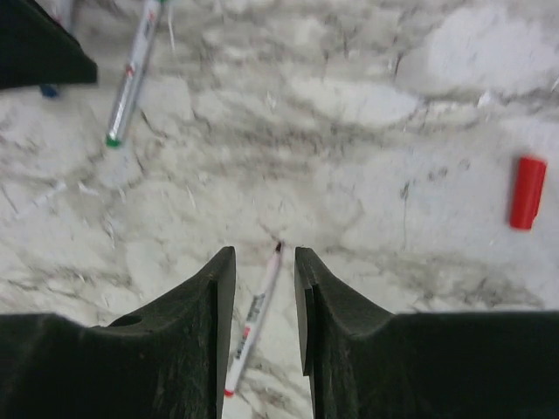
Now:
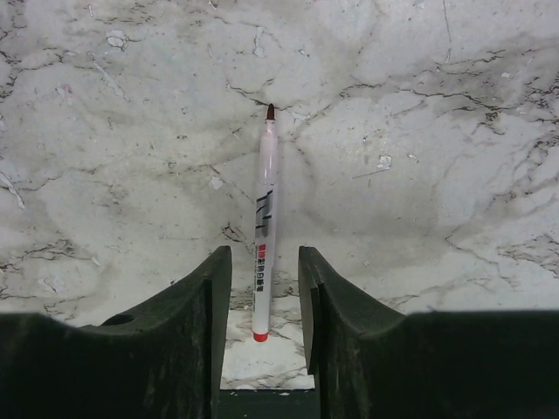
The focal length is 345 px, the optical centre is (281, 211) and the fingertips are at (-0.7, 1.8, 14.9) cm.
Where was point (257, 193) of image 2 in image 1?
[256, 292]
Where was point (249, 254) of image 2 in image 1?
[239, 329]
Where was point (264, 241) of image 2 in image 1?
[250, 326]
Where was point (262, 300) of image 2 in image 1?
[237, 366]
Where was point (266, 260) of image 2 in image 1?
[248, 339]
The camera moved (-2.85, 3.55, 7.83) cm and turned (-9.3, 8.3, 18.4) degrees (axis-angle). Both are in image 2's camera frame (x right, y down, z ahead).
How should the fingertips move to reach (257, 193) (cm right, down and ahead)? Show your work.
Match in image 1: (256, 292)
Lens distortion: small
Corrected for the turn = (256, 292) rotated by (9.3, -8.3, -18.4) degrees = (225, 248)
Shift in y = 248 - 193 = 55 px
Pixels from centre = 248 - 211 = 37 px
Depth = (focal length * move down - pixels from centre * move ahead) / shift = (345 * 3.55 - 37 * 7.83) / 55 = (1224.75 - 289.71) / 55 = 935.04 / 55 = 17.0 cm
Right of the camera = (x - centre x) * depth / focal length = (257 - 281) * 17.0 / 345 = -1.2 cm
Down from the camera = (y - centre y) * depth / focal length = (193 - 211) * 17.0 / 345 = -0.9 cm
From the fingertips = (right, down, depth) - fingertips = (-1.2, -0.9, 17.0) - (-0.7, 1.8, 14.9) = (-0.5, -2.7, 2.1) cm
Between the fingers? no
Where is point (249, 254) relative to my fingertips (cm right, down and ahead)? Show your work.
Match in image 1: (239, 329)
Lens distortion: small
Corrected for the turn = (239, 329) rotated by (9.3, -8.3, -18.4) degrees = (221, 287)
Shift in y = 287 - 254 = 33 px
Pixels from centre = 287 - 211 = 76 px
Depth = (focal length * move down - pixels from centre * move ahead) / shift = (345 * 3.55 - 76 * 7.83) / 33 = (1224.75 - 595.08) / 33 = 629.67 / 33 = 19.1 cm
Right of the camera = (x - centre x) * depth / focal length = (249 - 281) * 19.1 / 345 = -1.8 cm
Down from the camera = (y - centre y) * depth / focal length = (254 - 211) * 19.1 / 345 = 2.4 cm
From the fingertips = (right, down, depth) - fingertips = (-1.8, 2.4, 19.1) - (-0.7, 1.8, 14.9) = (-1.1, 0.6, 4.2) cm
Between the fingers? no
